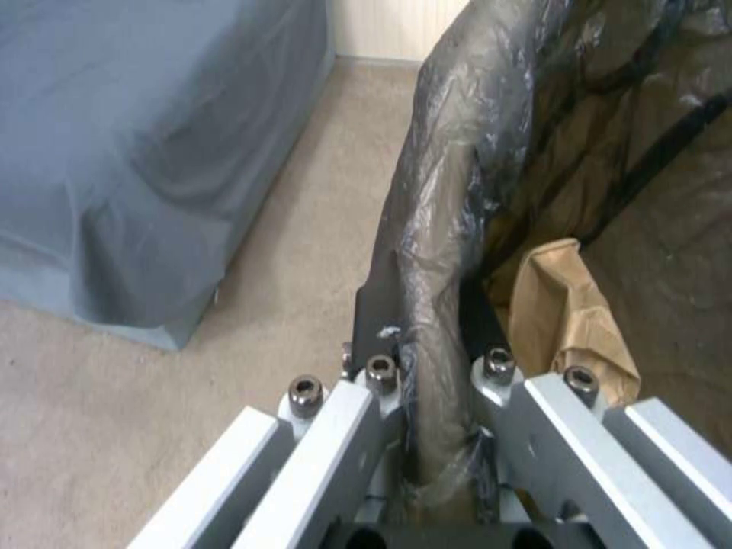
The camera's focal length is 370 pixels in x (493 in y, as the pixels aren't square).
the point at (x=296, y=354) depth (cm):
60.6
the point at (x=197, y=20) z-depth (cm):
55.7
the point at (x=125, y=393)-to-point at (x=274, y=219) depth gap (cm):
17.1
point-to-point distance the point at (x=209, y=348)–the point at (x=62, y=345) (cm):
28.0
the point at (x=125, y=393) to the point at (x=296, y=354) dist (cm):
28.0
